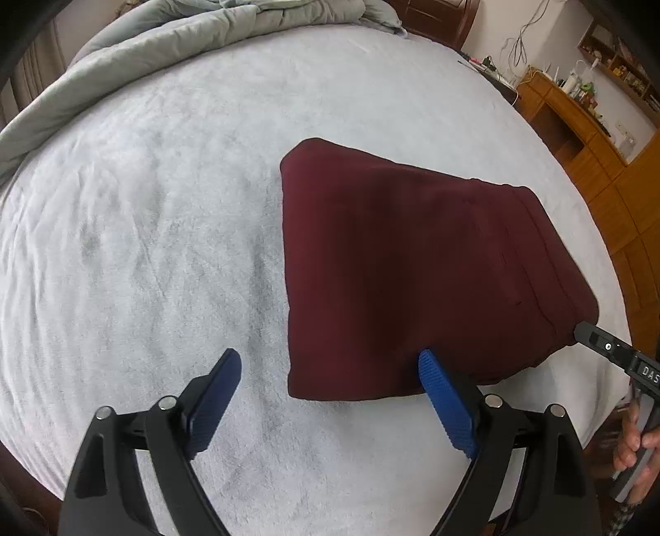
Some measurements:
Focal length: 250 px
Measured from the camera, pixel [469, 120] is 0.420 meters away.
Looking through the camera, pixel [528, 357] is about 0.148 meters away.
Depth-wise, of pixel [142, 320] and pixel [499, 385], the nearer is pixel [142, 320].
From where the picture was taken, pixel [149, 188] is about 0.203 meters away.
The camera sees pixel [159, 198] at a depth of 0.201 meters.
